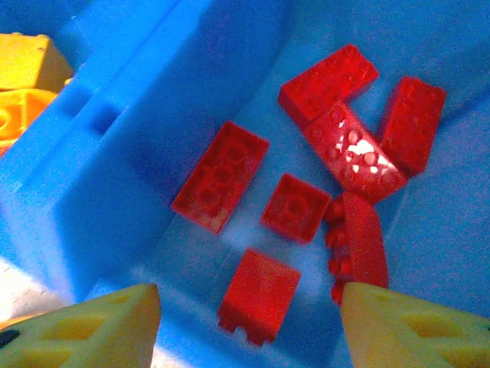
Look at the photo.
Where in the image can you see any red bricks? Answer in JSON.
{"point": [223, 176]}
